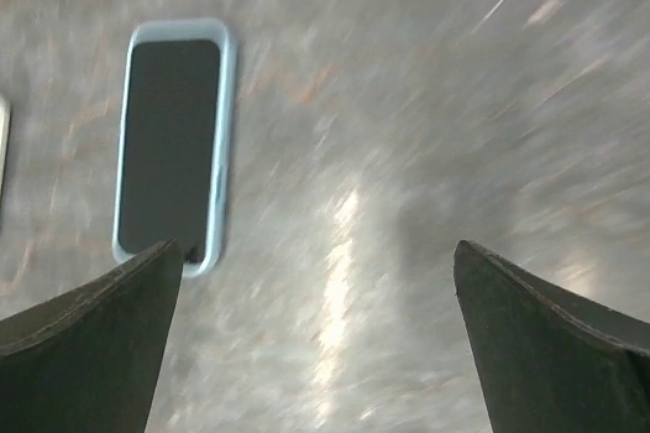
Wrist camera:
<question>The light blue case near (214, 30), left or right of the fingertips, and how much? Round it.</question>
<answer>Left by 6 cm</answer>
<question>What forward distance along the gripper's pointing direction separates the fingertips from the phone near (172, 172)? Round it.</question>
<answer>~12 cm</answer>
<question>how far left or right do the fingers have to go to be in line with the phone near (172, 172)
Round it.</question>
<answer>Left by 9 cm</answer>
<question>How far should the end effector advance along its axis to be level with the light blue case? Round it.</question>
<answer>~18 cm</answer>
